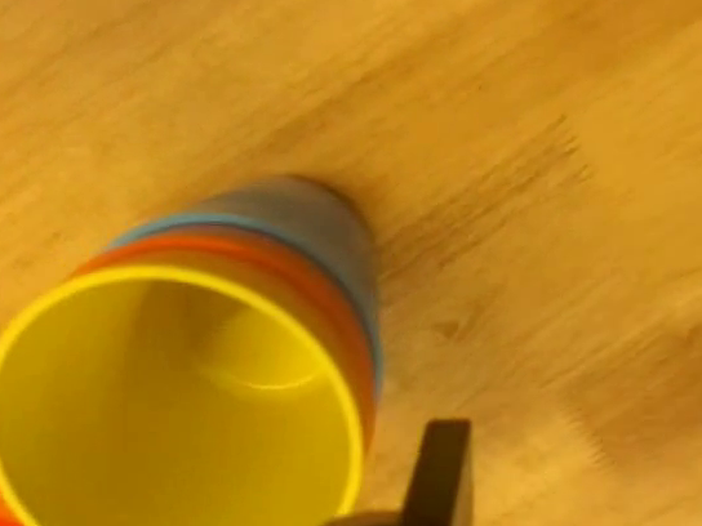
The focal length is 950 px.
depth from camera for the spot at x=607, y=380 Somewhere near 32.1 centimeters.
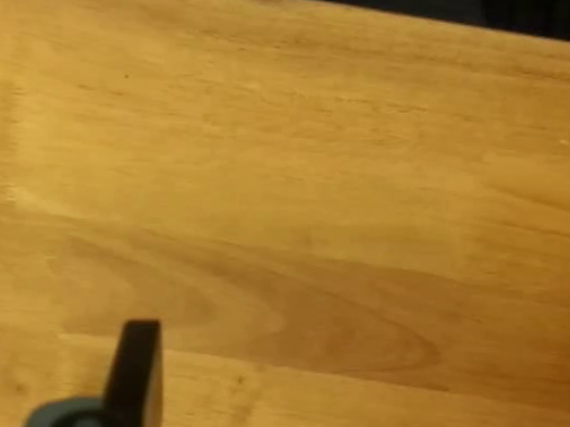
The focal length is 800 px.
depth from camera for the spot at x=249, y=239 Somewhere near 47.7 centimeters.
